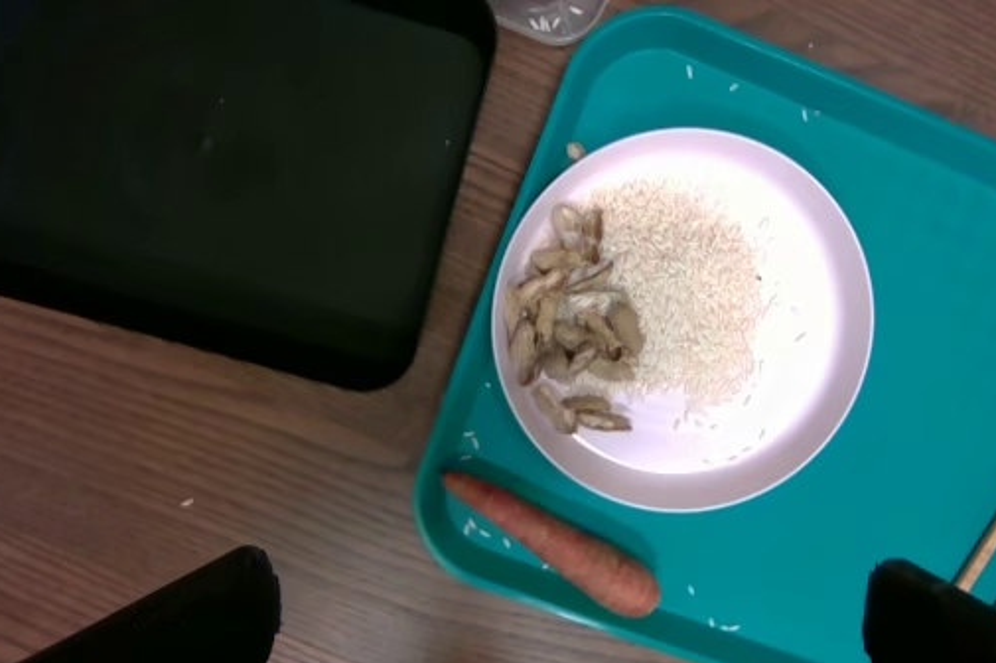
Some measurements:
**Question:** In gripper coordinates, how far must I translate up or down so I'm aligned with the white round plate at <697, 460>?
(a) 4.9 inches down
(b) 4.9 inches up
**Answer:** (a)

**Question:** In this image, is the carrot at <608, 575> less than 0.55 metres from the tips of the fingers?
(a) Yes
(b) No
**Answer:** (a)

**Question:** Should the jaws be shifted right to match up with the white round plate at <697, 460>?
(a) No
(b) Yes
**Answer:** (b)

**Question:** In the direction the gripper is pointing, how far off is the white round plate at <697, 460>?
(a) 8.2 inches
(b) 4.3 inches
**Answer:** (a)

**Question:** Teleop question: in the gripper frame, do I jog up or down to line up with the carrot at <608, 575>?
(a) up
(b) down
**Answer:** (b)

